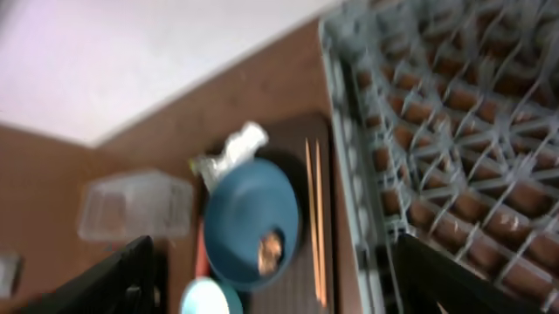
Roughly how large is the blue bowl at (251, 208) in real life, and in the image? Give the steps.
Physical size ≈ 21.0 cm
Edges: (248, 291), (255, 158)
Size in pixels = √((255 − 248)² + (291 − 158)²) = 133 px
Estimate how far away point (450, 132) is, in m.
0.35
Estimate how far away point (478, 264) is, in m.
0.31
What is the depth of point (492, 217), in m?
0.31
